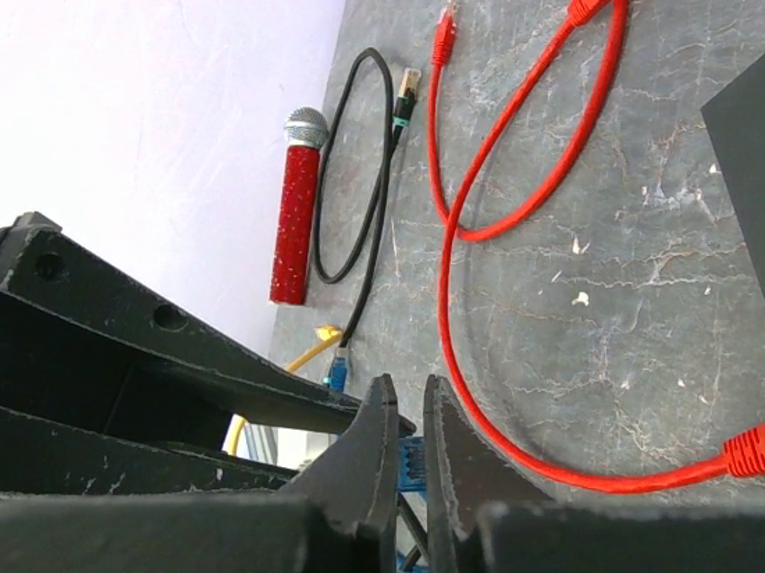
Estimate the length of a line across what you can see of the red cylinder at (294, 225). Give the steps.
Physical size ≈ 18.2 cm
Edges: (286, 304), (303, 146)
Size in the image = √((303 - 286)² + (304 - 146)²) = 159 px
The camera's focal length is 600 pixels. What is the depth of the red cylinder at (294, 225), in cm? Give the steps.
Depth = focal length × physical size / size in the image = 600 × 18.2 / 159 = 68.7 cm
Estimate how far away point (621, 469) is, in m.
0.228
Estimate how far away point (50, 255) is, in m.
0.159
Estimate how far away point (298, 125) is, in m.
0.682
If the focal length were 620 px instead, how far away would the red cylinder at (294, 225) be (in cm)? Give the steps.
Depth = focal length × physical size / size in the image = 620 × 18.2 / 159 = 71.0 cm
